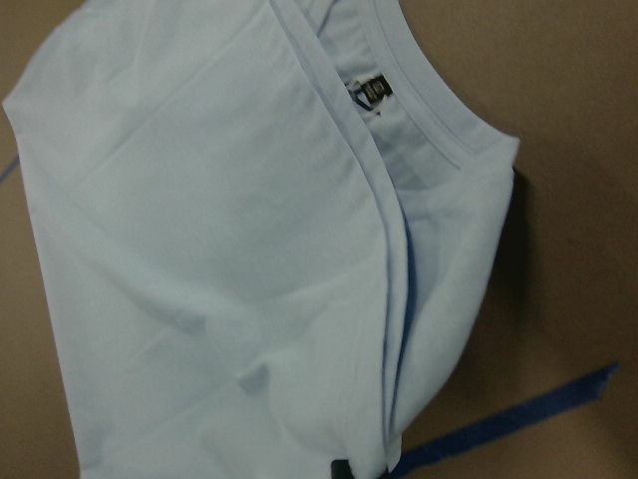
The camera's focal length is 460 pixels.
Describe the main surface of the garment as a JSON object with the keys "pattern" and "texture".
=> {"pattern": "plain", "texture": "smooth with some creases"}
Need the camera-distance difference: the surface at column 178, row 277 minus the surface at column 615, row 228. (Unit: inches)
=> roughly 4.6 inches
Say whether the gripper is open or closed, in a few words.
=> Can't tell from this view
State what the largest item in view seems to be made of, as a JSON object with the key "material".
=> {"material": "fabric"}
